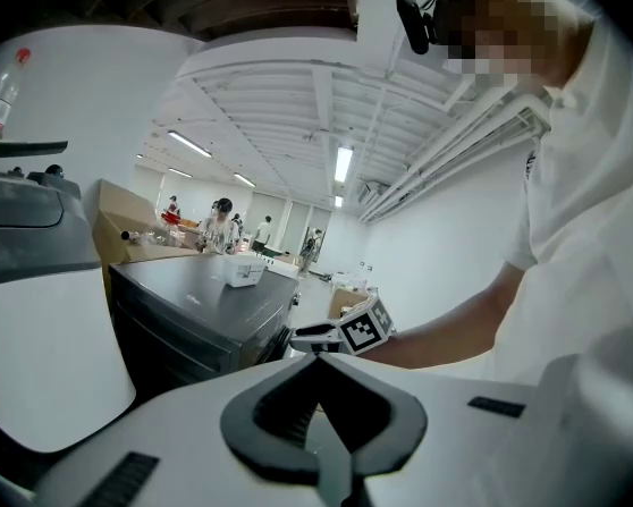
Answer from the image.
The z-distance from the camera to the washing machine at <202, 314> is 32 cm.
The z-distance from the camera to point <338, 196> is 435 cm.
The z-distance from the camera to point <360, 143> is 194 cm.
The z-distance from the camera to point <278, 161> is 383 cm.
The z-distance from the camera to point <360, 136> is 209 cm.
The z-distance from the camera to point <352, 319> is 27 cm.
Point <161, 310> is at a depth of 30 cm.
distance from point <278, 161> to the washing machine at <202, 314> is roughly 428 cm
